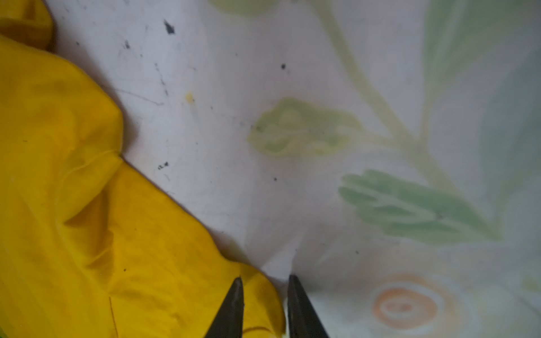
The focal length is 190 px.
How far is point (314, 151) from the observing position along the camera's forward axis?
2.88 inches

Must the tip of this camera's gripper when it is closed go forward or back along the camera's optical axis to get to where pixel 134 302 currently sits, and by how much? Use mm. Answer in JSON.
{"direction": "forward", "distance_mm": 38}

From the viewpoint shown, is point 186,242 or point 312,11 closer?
point 312,11

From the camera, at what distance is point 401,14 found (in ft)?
0.18

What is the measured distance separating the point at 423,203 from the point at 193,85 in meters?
0.10

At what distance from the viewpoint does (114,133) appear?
9.6cm

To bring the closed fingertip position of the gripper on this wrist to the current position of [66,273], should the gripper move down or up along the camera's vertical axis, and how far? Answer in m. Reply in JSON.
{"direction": "down", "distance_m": 0.021}

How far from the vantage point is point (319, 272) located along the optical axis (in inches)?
3.45

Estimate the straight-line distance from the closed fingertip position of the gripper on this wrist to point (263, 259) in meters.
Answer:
0.01

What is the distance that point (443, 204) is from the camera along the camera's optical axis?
0.208 ft

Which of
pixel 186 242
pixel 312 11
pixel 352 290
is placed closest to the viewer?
pixel 312 11

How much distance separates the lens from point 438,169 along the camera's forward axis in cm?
6.1

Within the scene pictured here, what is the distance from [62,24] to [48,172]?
77mm

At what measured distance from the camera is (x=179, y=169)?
0.323 feet

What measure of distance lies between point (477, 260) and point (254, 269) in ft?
0.29

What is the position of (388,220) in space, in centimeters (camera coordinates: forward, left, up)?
(7.1, -4.6, -1.4)

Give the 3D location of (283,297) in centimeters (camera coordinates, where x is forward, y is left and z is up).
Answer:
(9.9, -1.0, -5.8)

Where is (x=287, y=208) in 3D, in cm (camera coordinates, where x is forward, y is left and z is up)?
(8.4, -1.0, -1.3)

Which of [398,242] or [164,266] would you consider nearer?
[398,242]

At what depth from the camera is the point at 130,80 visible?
0.305 ft

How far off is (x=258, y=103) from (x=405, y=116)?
1.99 inches

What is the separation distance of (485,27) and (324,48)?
0.04 m

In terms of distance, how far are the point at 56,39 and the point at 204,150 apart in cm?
10.2

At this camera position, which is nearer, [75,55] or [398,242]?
[398,242]

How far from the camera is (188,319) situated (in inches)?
4.68

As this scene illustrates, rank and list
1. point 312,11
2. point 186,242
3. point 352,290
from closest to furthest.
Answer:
point 312,11 < point 352,290 < point 186,242

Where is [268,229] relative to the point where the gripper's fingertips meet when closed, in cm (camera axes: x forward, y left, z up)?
(-0.4, -0.3, 2.8)
